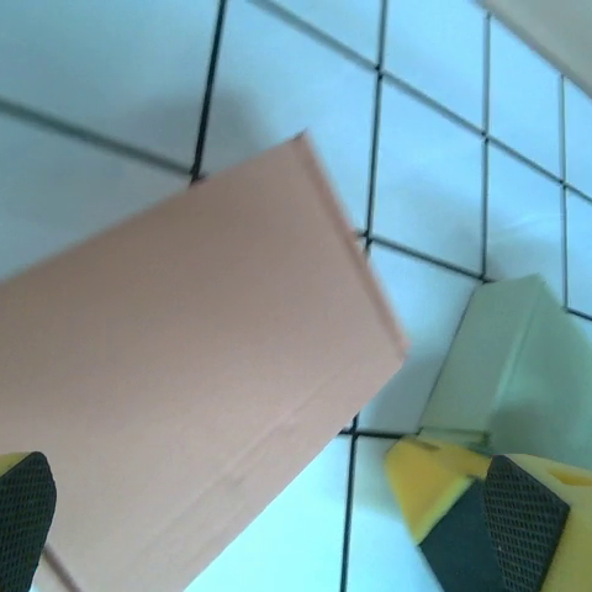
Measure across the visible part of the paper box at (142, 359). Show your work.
Physical size ≈ 10.5 cm
Endpoints: (84, 242), (231, 539)
Apparent size = sqrt((231 - 84)^2 + (539 - 242)^2) = 331 px
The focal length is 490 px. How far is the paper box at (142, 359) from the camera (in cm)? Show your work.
Depth = focal length * physical size / apparent size = 490 * 10.5 / 331 = 15.5 cm
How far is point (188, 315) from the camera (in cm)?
15.8
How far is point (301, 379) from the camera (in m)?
0.178
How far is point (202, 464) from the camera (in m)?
0.155
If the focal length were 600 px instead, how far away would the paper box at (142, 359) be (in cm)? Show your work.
Depth = focal length * physical size / apparent size = 600 * 10.5 / 331 = 19.0 cm
